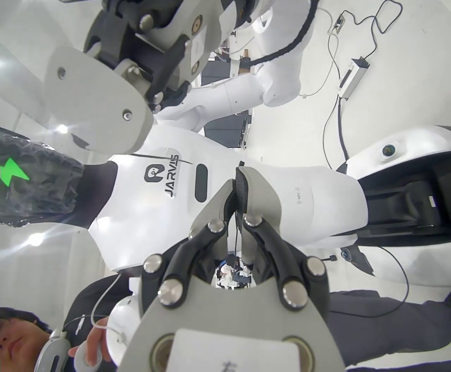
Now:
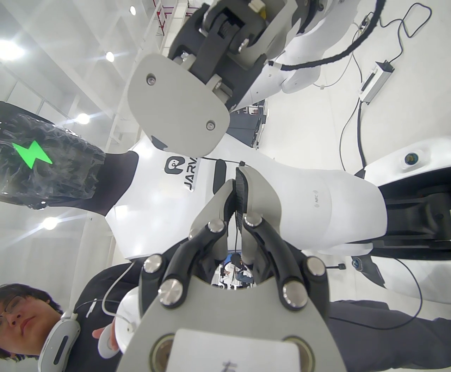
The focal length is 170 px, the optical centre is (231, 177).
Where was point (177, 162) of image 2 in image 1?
[156, 170]
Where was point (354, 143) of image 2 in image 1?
[336, 138]
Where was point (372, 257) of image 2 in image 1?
[359, 247]
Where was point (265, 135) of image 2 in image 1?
[251, 135]
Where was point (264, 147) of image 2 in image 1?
[252, 147]
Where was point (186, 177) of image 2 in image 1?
[167, 184]
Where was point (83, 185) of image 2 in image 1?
[63, 199]
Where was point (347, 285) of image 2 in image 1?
[339, 276]
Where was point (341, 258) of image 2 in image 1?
[332, 250]
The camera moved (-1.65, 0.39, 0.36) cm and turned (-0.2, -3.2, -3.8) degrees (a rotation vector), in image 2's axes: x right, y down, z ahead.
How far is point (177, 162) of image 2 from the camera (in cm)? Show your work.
Same point in image 1: (156, 170)
Lens distortion: small
With the camera's turn undone = (156, 170) rotated by (0.2, 3.2, 3.8) degrees = (168, 165)
Shift in x = 168 - 177 = -9 px, too small to triangulate
Depth: about 27.0 cm
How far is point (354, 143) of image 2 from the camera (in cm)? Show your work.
Same point in image 1: (336, 138)
Lens distortion: small
With the camera's turn undone = (336, 138) rotated by (0.2, 3.2, 3.8) degrees = (352, 144)
Shift in x = 352 - 354 = -2 px, too small to triangulate
Depth: about 137.0 cm
